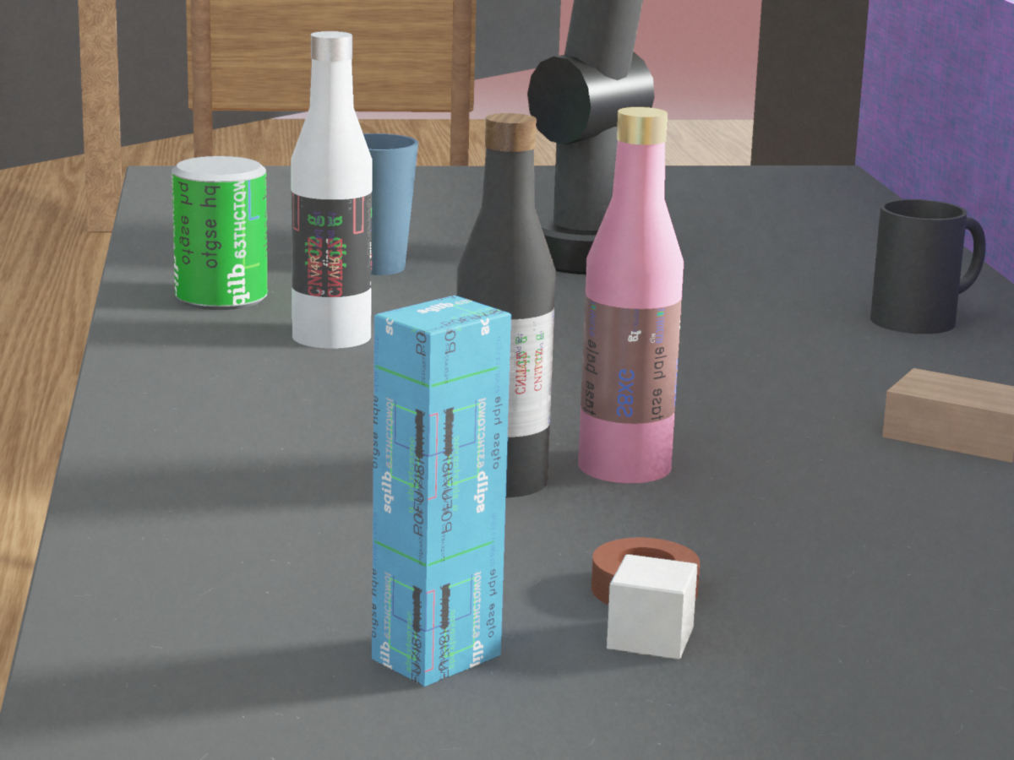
whether the bottle at pixel [632, 316] is farther from the viewer than the box at pixel [438, 486]
Yes
Is the camera more than 50 centimetres away from the cube at pixel [651, 606]?
Yes
Compute the depth of the surface at [181, 201] in camera coordinates. Answer in centimetres. Roughly is fine. Write numbers in words.
One hundred fifty-seven centimetres
Which one's nearer, the surface at [366, 456] or the surface at [455, 664]?
The surface at [455, 664]
Between the surface at [556, 65] and the surface at [677, 269], which is further from where the shot was taken?
The surface at [556, 65]
